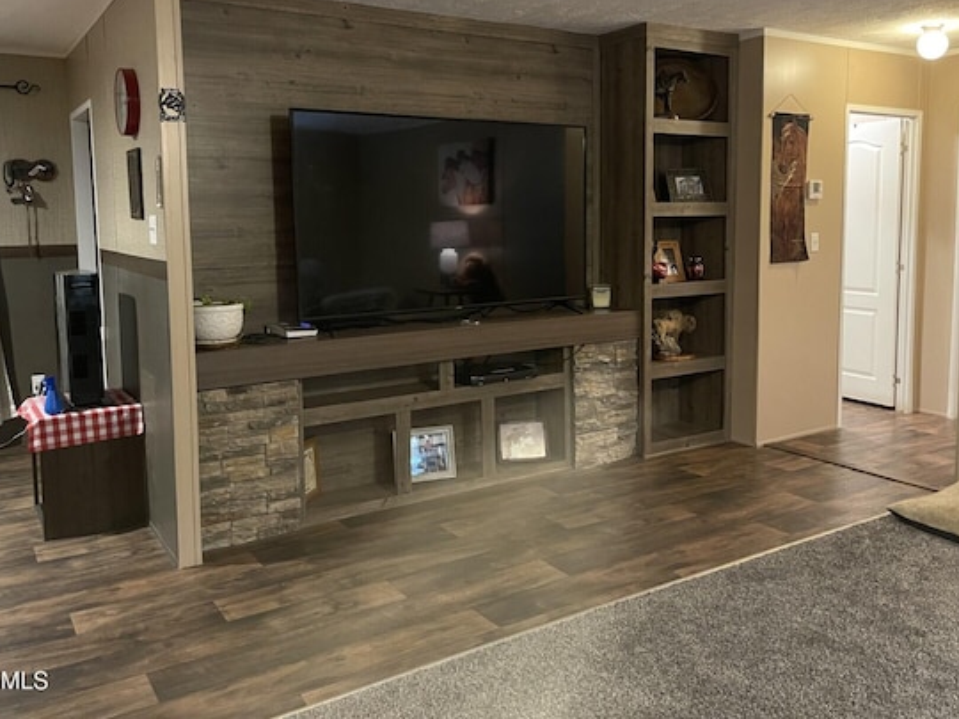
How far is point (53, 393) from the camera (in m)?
3.811
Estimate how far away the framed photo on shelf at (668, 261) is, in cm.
515.6
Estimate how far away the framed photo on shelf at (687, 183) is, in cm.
506.6
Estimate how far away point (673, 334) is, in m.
5.117
